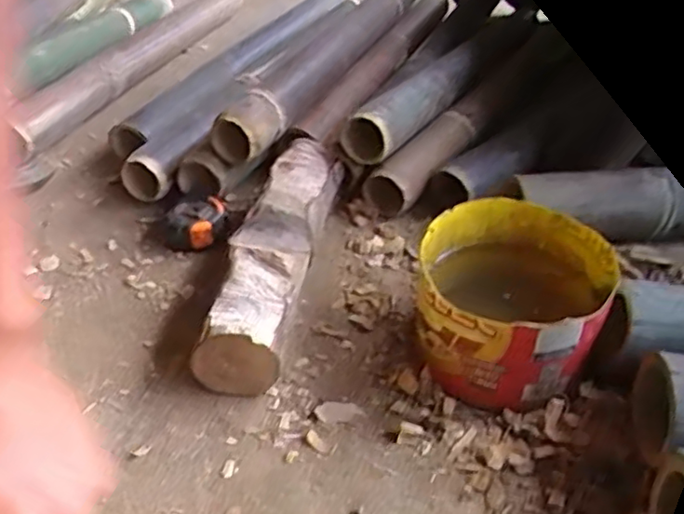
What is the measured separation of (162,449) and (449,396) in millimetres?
214

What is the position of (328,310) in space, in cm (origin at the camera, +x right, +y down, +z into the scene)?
(-1.2, 4.7, 57.9)

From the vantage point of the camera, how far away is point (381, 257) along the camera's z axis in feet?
2.072

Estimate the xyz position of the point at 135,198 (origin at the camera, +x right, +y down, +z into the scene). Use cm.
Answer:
(-22.6, -6.4, 71.7)

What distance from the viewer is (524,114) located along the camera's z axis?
810 millimetres

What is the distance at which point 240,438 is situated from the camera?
1.568ft

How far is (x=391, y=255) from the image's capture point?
630mm

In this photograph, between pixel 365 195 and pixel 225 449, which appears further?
pixel 365 195

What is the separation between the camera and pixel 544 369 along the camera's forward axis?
45.8cm

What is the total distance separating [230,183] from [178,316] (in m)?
0.166

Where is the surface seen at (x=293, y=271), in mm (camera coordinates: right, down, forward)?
(-40, 12, 546)

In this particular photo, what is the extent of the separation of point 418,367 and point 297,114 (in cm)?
38.9

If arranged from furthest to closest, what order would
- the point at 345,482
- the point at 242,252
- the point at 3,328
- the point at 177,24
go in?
1. the point at 177,24
2. the point at 242,252
3. the point at 345,482
4. the point at 3,328

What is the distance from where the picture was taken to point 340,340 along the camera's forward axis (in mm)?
552

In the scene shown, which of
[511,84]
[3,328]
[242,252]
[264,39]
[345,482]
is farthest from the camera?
[264,39]

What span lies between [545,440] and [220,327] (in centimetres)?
24.5

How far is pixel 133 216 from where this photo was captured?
0.704 metres

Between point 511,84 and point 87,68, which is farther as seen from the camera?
point 87,68

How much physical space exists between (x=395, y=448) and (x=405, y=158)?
1.022 ft

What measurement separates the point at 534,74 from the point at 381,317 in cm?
40.9

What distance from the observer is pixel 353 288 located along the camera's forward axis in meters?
0.601

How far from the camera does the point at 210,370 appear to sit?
49.7 cm

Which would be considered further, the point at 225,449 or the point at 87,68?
the point at 87,68
